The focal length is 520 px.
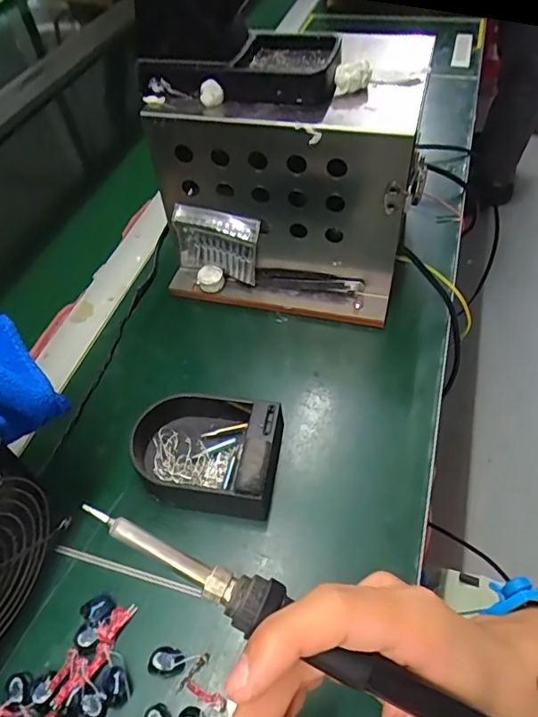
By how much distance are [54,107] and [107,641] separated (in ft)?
4.634

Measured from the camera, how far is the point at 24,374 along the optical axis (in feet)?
0.949

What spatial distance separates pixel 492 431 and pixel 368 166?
162.6cm

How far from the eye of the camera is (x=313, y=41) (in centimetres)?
39.4

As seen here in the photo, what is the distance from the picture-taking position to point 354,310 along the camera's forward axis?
45.1 centimetres

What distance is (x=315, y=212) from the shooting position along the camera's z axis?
1.344ft

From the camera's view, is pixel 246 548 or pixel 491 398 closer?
pixel 246 548

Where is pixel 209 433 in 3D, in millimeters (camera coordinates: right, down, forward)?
(-44, 56, 384)

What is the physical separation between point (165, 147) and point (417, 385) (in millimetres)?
271

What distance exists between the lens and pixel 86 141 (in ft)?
4.813

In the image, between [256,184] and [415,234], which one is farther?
[415,234]

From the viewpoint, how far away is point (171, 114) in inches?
14.79

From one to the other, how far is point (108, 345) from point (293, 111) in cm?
24.1

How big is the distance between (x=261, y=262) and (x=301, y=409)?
148mm

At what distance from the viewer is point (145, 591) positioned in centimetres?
32.7

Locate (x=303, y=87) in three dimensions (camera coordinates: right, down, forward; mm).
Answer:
(24, -187, 358)

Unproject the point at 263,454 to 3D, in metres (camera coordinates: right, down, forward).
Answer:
(-0.004, 0.063, 0.340)

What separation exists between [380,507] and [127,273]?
0.325 metres

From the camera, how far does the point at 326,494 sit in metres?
0.361

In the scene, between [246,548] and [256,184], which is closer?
[246,548]

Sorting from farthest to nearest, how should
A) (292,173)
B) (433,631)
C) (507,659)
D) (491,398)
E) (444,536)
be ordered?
(491,398), (444,536), (292,173), (507,659), (433,631)

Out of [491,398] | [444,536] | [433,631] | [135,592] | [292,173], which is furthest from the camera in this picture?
[491,398]

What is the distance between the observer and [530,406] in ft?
5.943
